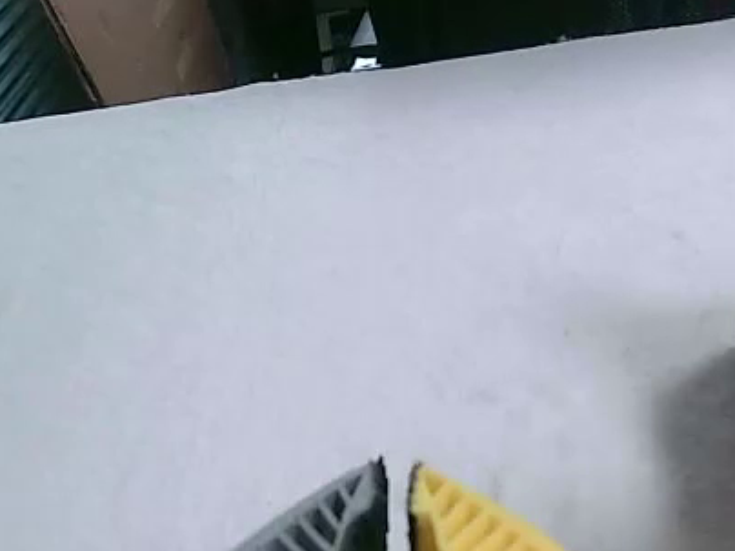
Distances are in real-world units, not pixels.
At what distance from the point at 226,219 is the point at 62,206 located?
0.092 meters

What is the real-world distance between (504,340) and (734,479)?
0.302ft

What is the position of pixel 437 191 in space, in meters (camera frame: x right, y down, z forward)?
(0.031, -0.037, 0.368)

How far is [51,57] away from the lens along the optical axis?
1145 millimetres

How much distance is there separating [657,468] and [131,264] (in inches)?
9.51

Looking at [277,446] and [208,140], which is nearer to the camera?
[277,446]

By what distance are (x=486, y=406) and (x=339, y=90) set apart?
9.60 inches

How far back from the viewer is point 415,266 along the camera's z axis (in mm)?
332

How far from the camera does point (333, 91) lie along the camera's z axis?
18.02 inches

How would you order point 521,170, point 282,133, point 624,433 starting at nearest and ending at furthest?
point 624,433 → point 521,170 → point 282,133

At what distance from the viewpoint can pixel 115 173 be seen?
43.7 cm

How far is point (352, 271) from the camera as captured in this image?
0.338m

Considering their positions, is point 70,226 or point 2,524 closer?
point 2,524

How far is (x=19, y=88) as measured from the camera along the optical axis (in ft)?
3.633

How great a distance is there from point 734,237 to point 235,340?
0.642ft

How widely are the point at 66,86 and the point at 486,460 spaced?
0.999 m

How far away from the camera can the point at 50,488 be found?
0.937ft

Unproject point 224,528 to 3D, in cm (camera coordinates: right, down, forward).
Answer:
(-4.4, 7.9, 25.7)

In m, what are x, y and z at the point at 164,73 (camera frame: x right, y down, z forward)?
(-0.278, -0.278, 1.193)

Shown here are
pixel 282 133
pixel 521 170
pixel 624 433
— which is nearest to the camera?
pixel 624 433

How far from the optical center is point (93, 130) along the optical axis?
479 mm

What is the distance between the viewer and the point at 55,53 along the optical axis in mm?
1133

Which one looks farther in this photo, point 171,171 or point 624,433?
point 171,171
